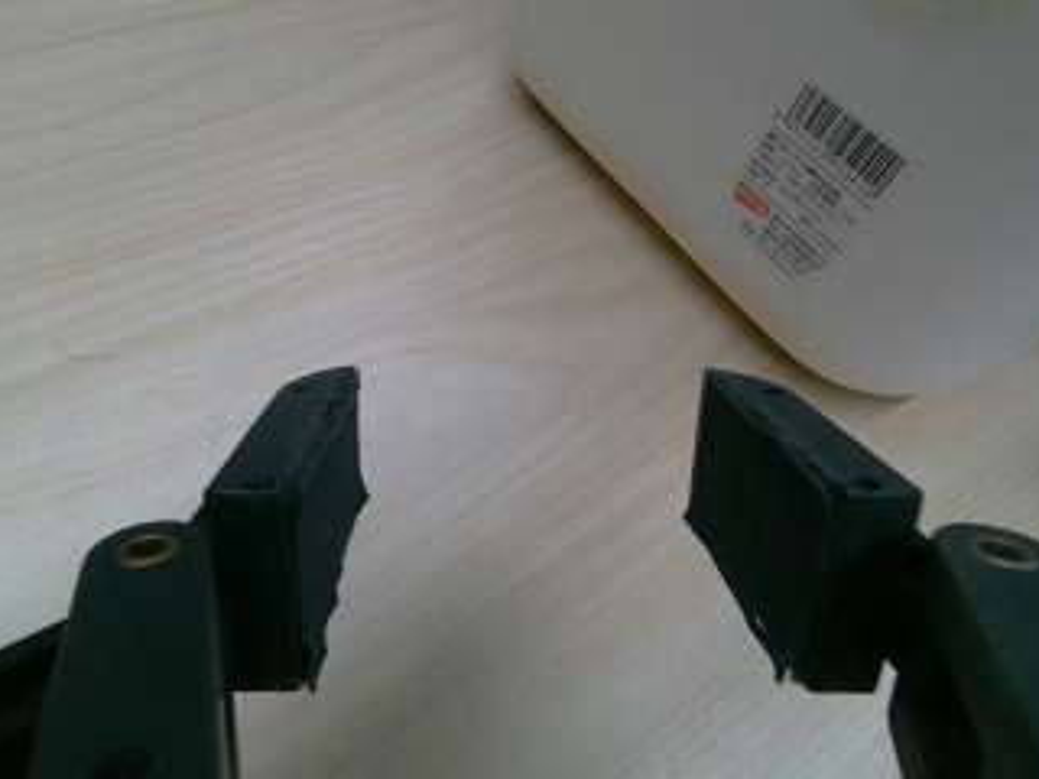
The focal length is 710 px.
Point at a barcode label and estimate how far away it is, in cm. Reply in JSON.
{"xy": [816, 118], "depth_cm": 13.3}
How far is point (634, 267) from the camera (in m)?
0.19
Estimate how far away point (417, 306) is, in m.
0.17
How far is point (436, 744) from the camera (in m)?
0.12
